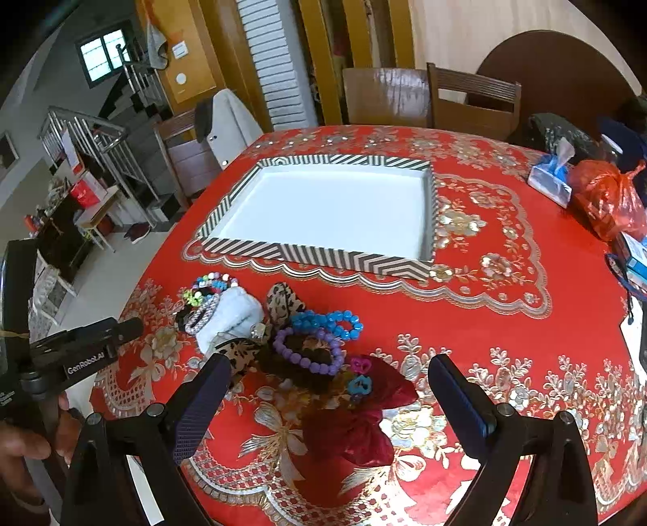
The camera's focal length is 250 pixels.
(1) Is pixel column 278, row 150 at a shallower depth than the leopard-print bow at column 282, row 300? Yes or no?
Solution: No.
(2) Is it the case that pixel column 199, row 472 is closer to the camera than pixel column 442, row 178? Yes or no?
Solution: Yes.
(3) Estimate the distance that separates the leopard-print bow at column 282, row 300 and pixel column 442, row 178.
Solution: 14.1 inches.
